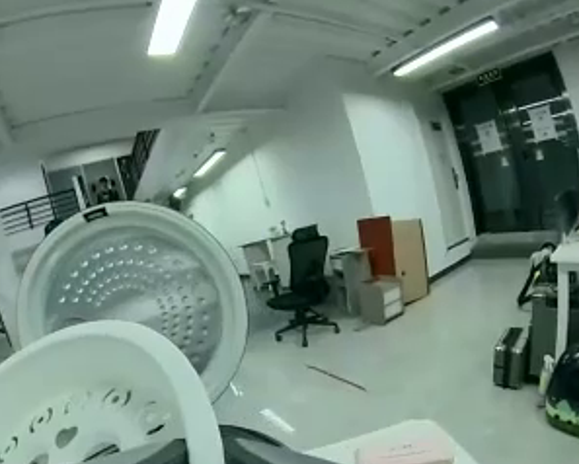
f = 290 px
Of point (476, 186) and point (332, 320), the one farther from the camera is point (476, 186).
Of point (336, 451) and point (347, 307), the one farther from the camera is point (347, 307).
Of point (303, 281) and point (466, 420), the one farther from the camera is point (303, 281).
Relative to the camera, point (108, 123) sits at a depth of 2.7m.
As the crow flies, point (336, 451) to point (476, 186) is 5.2m.
